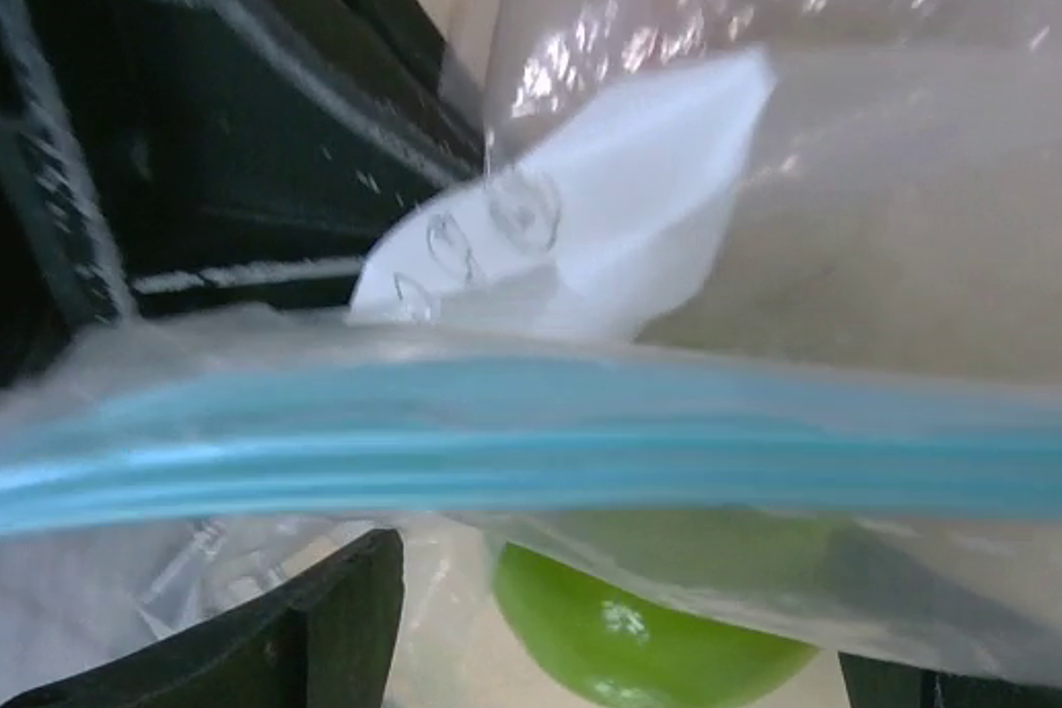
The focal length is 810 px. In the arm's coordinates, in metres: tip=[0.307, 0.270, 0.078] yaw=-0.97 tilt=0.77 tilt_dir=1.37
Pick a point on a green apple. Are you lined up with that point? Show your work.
Green apple: pixel (634, 655)
Spot straight below the gripper: (766, 436)
Gap right in the image ≈ 0.007 m (measured parallel to the ground, though from here the point appears left of the landing spot)
Gap up in the image ≈ -0.020 m
Image right, in the arm's axes = (cos(yaw), sin(yaw)) = (cos(-0.97), sin(-0.97)) = (0.565, -0.825)
Image up, in the arm's axes = (-sin(yaw), cos(yaw)) = (0.825, 0.565)
Move = gap right × image right + gap up × image up = 0.007 × (0.565, -0.825) + (-0.020) × (0.825, 0.565) = (-0.013, -0.017) m
New position = tip + move = (0.307, 0.270) + (-0.013, -0.017) = (0.294, 0.253) m
Distance to move = √((-0.013)² + (-0.017)²) = 0.021 m
Lined up (within 0.02 m)? 0.021 ≥ 0.02, so no
